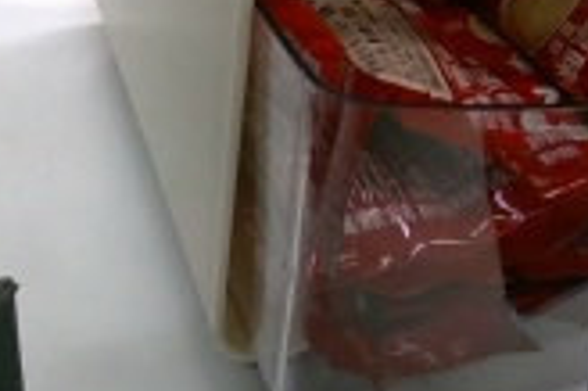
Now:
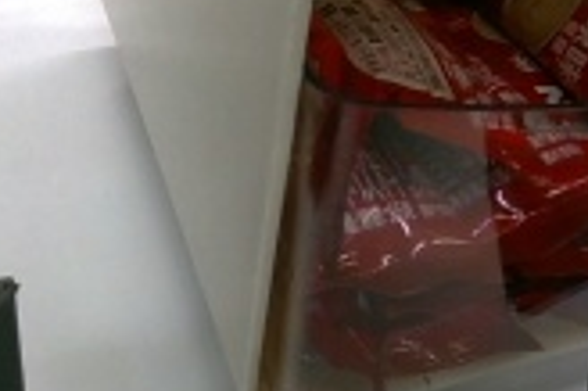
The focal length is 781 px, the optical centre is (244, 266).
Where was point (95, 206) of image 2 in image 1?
[81, 167]
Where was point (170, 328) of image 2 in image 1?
[151, 276]
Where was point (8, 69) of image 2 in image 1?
out of view
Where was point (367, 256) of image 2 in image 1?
on the gripper
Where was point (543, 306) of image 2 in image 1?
on the gripper
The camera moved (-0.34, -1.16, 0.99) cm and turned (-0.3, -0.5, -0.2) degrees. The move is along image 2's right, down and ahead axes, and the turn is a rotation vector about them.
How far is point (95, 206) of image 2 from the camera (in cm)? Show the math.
In image 1: (81, 167)
Lens distortion: small
Corrected for the turn = (81, 167) rotated by (0.3, 0.5, 0.2) degrees = (88, 162)
Disparity in y = 162 - 206 = -44 px
Pixels from centre = 162 - 266 = -104 px
Depth = (focal length * move down - pixels from centre * move ahead) / disparity = (781 * (-1.16) - (-104) * 0.99) / (-44) = (-905.96 - (-102.96)) / (-44) = -803 / (-44) = 18.2 cm
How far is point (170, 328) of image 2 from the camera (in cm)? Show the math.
In image 1: (151, 276)
Lens distortion: small
Corrected for the turn = (151, 276) rotated by (0.3, 0.5, 0.2) degrees = (158, 272)
Disparity in y = 272 - 328 = -56 px
Pixels from centre = 272 - 266 = 6 px
Depth = (focal length * move down - pixels from centre * move ahead) / disparity = (781 * (-1.16) - 6 * 0.99) / (-56) = (-905.96 - 5.94) / (-56) = -911.9 / (-56) = 16.3 cm
